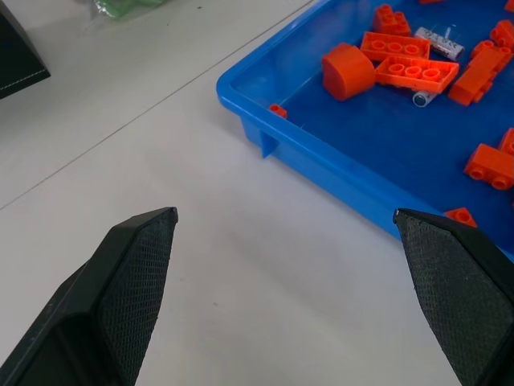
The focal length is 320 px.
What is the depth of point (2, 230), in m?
0.255
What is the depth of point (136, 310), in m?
0.071
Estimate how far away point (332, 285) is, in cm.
20.2
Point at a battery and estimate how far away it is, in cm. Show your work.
Location: (439, 43)
Edges: (416, 31), (458, 54)
Apparent size = sqrt((458 - 416)^2 + (54 - 31)^2) = 48 px
True size: about 4.4 cm
Distance = focal length * true size / apparent size = 320 * 4.4 / 48 = 29.3 cm
